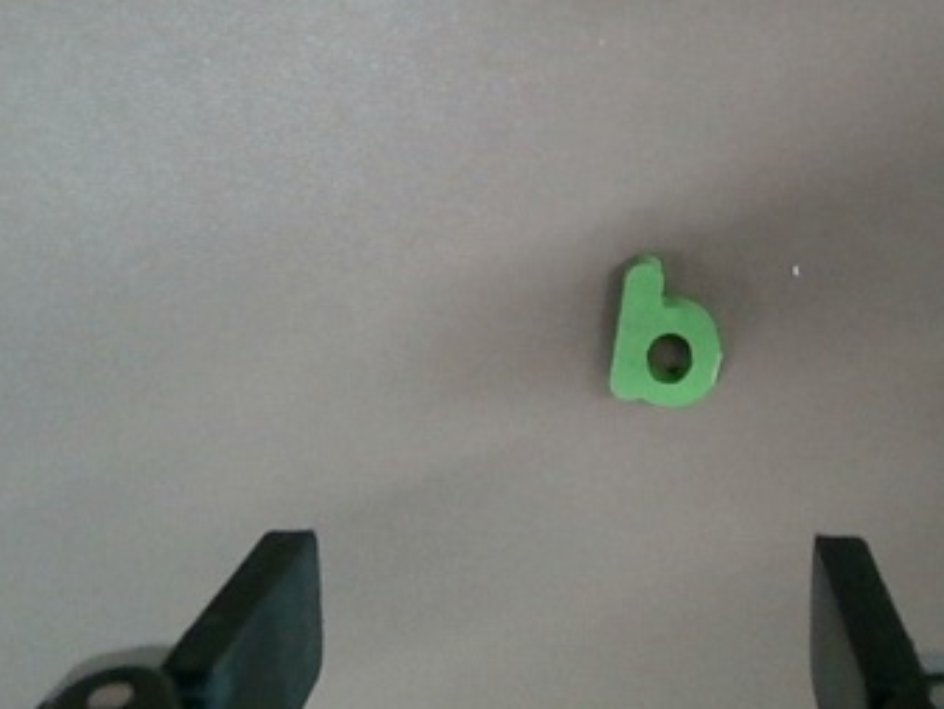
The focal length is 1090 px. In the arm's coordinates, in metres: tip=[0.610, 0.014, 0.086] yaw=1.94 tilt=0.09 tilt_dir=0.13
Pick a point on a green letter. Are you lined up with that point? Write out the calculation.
Green letter: pixel (668, 340)
Where the gripper would land: (595, 399)
Gap right in the image ≈ 0.017 m
Gap up in the image ≈ 0.015 m
Image right, in the arm's axes = (cos(yaw), sin(yaw)) = (cos(1.94), sin(1.94)) = (-0.361, 0.933)
Image up, in the arm's axes = (-sin(yaw), cos(yaw)) = (-0.933, -0.361)
Move = gap right × image right + gap up × image up = 0.017 × (-0.361, 0.933) + 0.015 × (-0.933, -0.361) = (-0.020, 0.010) m
Goal = tip + move = (0.610, 0.014) + (-0.020, 0.010) = (0.590, 0.024) m
Length of the move = √((-0.020)² + 0.010²) = 0.022 m
Lined up (within 0.02 m)? 0.022 ≥ 0.02, so no
